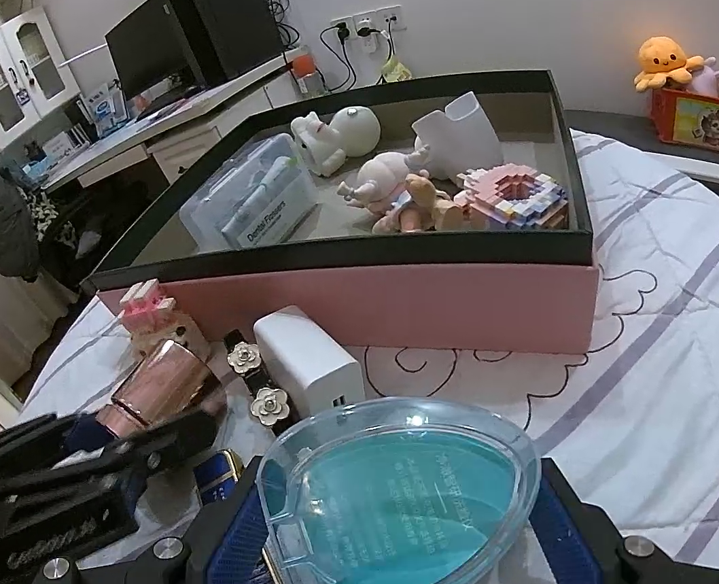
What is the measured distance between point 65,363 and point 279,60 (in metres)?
1.25

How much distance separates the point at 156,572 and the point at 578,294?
0.15 meters

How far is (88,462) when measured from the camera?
0.12m

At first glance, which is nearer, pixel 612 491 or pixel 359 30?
pixel 612 491

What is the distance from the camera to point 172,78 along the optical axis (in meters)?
1.46

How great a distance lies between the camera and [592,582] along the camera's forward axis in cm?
5.4

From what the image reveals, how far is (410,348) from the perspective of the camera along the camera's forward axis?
186 mm

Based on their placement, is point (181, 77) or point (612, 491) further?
point (181, 77)

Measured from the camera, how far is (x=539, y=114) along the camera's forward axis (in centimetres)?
29.7

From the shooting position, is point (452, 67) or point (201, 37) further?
point (452, 67)

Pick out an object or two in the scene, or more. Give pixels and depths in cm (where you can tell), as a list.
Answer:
- striped bedspread (714, 423): 10.8 cm
- clear blue-tinted case (398, 504)
- floss container (255, 205): 25.5 cm
- white charger (310, 355): 15.3 cm
- black flower strap (259, 379): 17.7 cm

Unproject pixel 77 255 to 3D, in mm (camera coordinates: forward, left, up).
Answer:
(1521, 1220, 205)

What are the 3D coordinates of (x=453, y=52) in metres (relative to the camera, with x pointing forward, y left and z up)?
(1.148, -0.270, 0.768)

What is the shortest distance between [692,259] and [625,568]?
181mm

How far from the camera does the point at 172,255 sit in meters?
0.30

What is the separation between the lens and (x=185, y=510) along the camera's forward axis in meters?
0.16

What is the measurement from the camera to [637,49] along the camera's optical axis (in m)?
0.87

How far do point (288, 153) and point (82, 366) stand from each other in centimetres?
21.8
